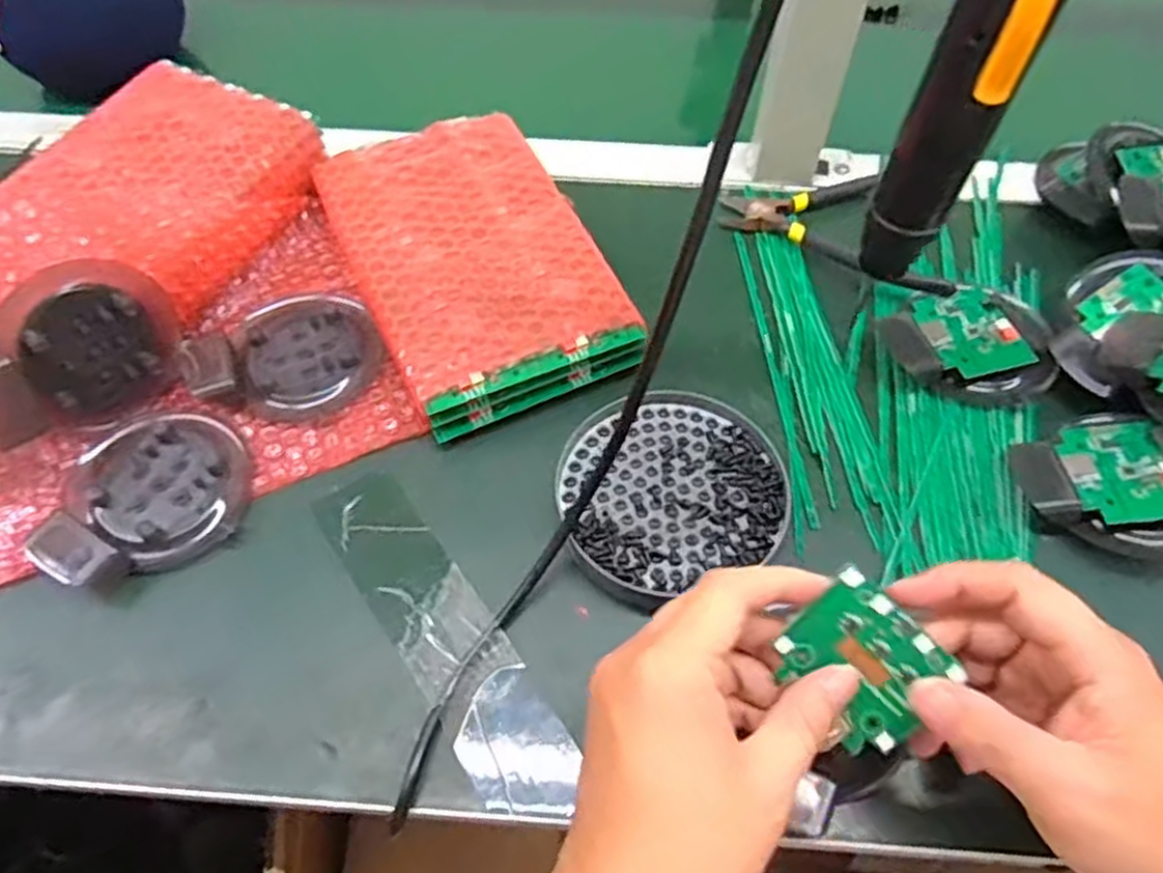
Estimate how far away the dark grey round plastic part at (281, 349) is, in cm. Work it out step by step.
Edge pixels: (192, 395), (371, 318)
Real size ≈ 10.9 cm
Size in the image = √((371 - 192)² + (395 - 318)²) = 195 px
Focal length ≈ 800 px
Distance from the camera = focal length · real size / size in the image = 800 · 10.9 / 195 = 44.7 cm
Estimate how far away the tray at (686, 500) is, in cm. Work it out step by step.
Edge pixels: (553, 497), (791, 497)
Real size ≈ 12.1 cm
Size in the image = 791 - 553 = 238 px
Distance from the camera = focal length · real size / size in the image = 800 · 12.1 / 238 = 40.7 cm
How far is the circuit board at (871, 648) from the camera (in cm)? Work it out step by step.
Edge pixels: (798, 612), (918, 728)
Real size ≈ 6.4 cm
Size in the image = √((918 - 798)² + (728 - 612)²) = 167 px
Distance from the camera = focal length · real size / size in the image = 800 · 6.4 / 167 = 30.7 cm
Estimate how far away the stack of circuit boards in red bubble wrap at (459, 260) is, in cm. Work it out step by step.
Edge pixels: (408, 134), (542, 404)
Real size ≈ 17.9 cm
Size in the image = √((542 - 408)² + (404 - 134)²) = 301 px
Distance from the camera = focal length · real size / size in the image = 800 · 17.9 / 301 = 47.6 cm
